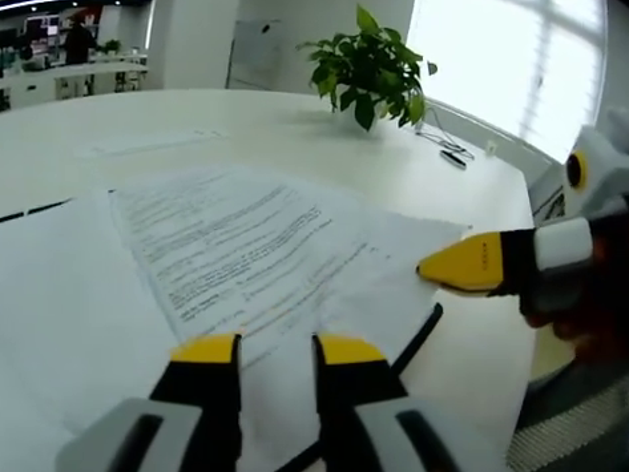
What is the distance between the camera and pixel (257, 88) in centimetres? Tell me briefly. Roughly 298.1 cm from the viewpoint.
What is the distance between the camera and pixel (329, 314) in centimetres? Tell me briefly. Around 18.8 cm.
Depth estimate for pixel (153, 63), please. Measure in centimetres. Tell me briefly. 203.1 cm from the camera.
How much distance separates the camera from pixel (246, 130) in centimetres? Tell me briefly. It's roughly 53.9 cm from the lens.
Does pixel (358, 169) appear deeper in the image than pixel (370, 190)? Write 1 for yes and 0 for no. 1
Need depth of pixel (468, 367) from the camera. Measure in centimetres. Tell me briefly. About 18.7 cm from the camera.
Please determine how far apart pixel (329, 314) and pixel (246, 130) are. Measure in centimetres. Tell me briefly. Approximately 46.8 cm.
